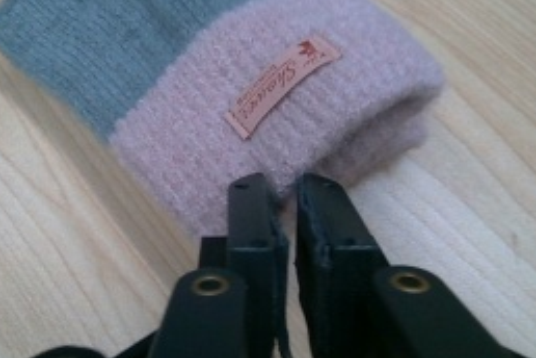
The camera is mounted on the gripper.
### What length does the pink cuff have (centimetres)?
6.7 centimetres.

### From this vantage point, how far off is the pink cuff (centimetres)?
9.2 centimetres.

